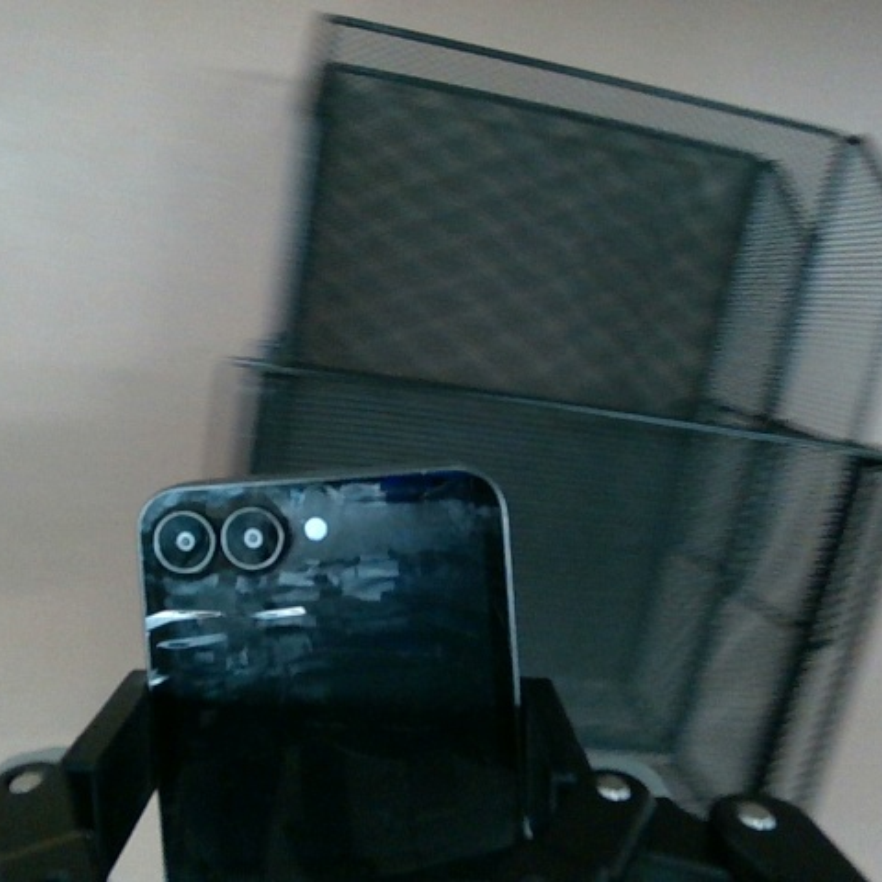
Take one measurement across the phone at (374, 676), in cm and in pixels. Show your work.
True size ≈ 7.6 cm
Edges: (150, 691), (517, 668)
Apparent size = √((517 − 150)² + (691 − 668)²) = 368 px
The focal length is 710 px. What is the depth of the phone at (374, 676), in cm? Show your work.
Distance from the camera = focal length × true size ÷ apparent size = 710 × 7.6 ÷ 368 = 14.7 cm
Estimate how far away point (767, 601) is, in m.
0.337
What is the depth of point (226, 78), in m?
0.345
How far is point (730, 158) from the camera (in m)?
0.382
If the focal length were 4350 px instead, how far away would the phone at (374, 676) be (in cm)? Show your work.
Distance from the camera = focal length × true size ÷ apparent size = 4350 × 7.6 ÷ 368 = 89.8 cm
